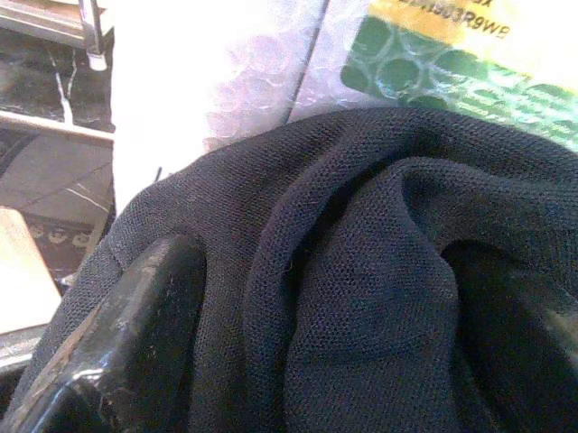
- For my depth test, please say which of the surface at 221,110 and the surface at 293,285 is the farther object.
- the surface at 221,110
- What distance is the surface at 36,358 from the camera at?
- about 9 cm
- Estimate the distance from the camera to the surface at 393,28.
- about 7 cm
